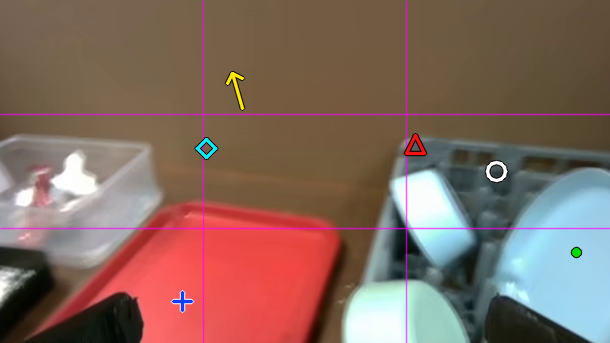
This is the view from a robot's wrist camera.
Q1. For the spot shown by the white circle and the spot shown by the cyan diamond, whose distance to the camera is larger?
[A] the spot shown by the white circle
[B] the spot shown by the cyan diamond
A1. [B] the spot shown by the cyan diamond

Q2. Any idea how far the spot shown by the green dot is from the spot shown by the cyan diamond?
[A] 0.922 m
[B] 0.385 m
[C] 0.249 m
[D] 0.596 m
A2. [D] 0.596 m

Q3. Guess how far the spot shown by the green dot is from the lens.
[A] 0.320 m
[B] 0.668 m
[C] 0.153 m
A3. [A] 0.320 m

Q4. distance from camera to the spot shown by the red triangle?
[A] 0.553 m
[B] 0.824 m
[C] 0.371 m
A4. [A] 0.553 m

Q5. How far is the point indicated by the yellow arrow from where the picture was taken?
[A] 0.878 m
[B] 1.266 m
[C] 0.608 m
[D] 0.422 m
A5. [C] 0.608 m

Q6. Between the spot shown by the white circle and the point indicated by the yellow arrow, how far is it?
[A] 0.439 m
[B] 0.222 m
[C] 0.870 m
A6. [A] 0.439 m

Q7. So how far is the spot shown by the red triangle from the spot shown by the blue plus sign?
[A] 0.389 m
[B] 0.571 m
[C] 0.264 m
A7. [A] 0.389 m

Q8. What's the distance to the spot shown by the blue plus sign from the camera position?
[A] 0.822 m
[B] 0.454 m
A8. [B] 0.454 m

